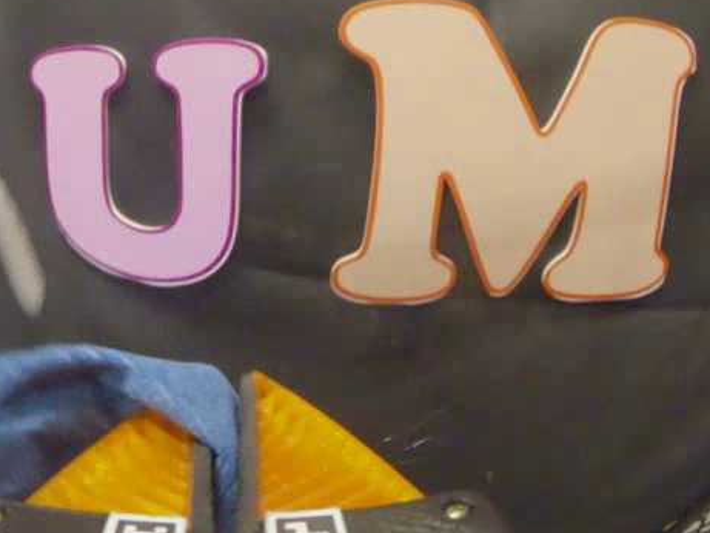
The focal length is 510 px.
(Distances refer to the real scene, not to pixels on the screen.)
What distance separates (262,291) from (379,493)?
37.7cm

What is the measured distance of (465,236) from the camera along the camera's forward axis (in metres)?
0.427

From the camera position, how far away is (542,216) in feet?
1.368

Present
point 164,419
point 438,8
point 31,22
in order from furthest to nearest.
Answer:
point 31,22
point 438,8
point 164,419

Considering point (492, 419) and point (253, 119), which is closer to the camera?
point (253, 119)

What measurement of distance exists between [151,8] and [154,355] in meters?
0.415

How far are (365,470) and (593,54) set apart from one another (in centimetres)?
42.9

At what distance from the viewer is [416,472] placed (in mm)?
490

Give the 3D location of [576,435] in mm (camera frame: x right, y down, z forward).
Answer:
(253, 216, 473)

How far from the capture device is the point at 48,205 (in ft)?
1.513

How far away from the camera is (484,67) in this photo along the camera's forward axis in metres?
0.370

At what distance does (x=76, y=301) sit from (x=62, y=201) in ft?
0.421

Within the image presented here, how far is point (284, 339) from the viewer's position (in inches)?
18.32

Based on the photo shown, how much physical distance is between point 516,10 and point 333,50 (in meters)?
0.179

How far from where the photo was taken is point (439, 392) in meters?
0.469

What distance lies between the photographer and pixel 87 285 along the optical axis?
0.472 m

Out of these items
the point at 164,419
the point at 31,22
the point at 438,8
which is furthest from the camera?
the point at 31,22

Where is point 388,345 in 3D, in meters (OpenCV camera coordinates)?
(0.034, 0.085, 0.460)

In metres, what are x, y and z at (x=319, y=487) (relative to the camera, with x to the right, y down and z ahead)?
(-0.004, 0.052, 0.092)

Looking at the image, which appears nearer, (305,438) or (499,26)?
(305,438)

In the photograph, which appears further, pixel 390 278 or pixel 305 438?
pixel 390 278

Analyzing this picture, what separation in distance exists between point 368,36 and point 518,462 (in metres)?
0.504

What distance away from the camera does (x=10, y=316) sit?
0.480m
